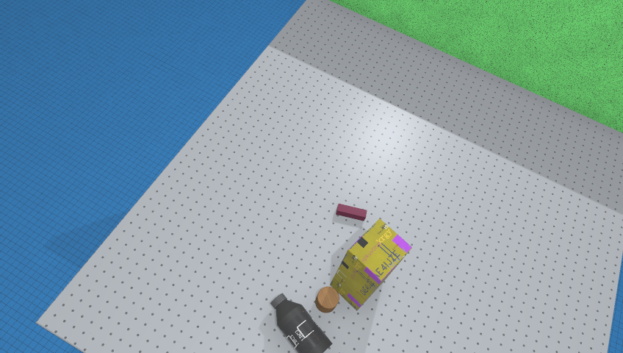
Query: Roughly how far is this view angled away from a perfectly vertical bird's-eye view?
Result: 31°
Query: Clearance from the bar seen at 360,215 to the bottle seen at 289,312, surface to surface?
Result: 21.8 centimetres
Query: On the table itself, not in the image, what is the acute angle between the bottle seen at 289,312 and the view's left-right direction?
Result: 50°
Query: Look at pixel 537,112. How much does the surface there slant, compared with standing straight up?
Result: 90°
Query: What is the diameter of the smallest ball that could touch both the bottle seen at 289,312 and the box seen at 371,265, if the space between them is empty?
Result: 7.8 centimetres
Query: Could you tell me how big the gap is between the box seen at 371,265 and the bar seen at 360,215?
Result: 8.6 centimetres
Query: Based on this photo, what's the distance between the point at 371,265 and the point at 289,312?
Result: 19.0 centimetres
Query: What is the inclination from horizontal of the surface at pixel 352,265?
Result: 90°
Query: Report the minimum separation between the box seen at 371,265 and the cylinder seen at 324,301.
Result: 1.1 centimetres
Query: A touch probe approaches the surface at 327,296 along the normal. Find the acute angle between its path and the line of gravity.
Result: 0°
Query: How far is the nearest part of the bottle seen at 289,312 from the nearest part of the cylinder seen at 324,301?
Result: 2.7 centimetres
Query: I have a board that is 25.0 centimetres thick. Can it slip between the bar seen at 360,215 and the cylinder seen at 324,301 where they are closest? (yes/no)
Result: No
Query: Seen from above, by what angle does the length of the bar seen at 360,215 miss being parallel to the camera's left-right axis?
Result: 12°
